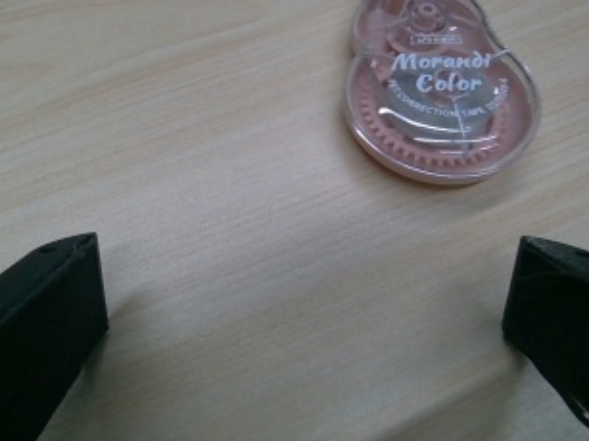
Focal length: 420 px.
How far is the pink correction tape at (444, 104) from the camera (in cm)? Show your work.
Physical size: about 5.1 cm
Edge pixels: (348, 92), (536, 92)
Apparent size = 536 - 348 = 188 px
Distance from the camera = focal length * physical size / apparent size = 420 * 5.1 / 188 = 11.4 cm
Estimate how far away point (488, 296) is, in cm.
10.1
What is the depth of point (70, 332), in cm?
7.4
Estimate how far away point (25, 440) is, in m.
0.064
